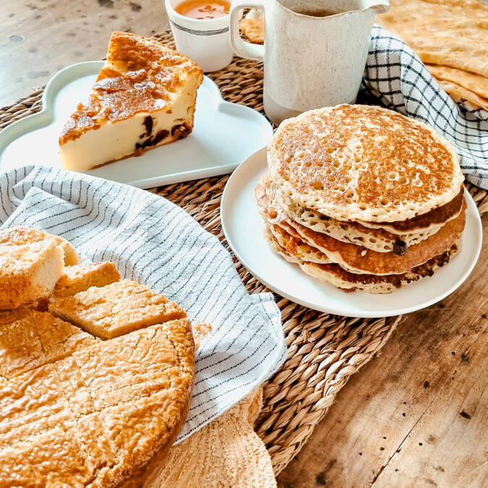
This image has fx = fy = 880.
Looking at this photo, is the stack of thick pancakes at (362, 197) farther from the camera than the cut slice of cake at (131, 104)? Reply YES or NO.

NO

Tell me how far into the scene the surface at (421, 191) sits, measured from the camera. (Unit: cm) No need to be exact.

about 55 centimeters

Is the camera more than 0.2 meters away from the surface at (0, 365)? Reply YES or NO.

YES

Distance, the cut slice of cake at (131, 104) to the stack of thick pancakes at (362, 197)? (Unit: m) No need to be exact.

about 0.21 meters

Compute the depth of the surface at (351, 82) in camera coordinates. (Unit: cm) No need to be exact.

about 66 centimeters

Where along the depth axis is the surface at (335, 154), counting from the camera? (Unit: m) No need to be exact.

about 0.57 meters

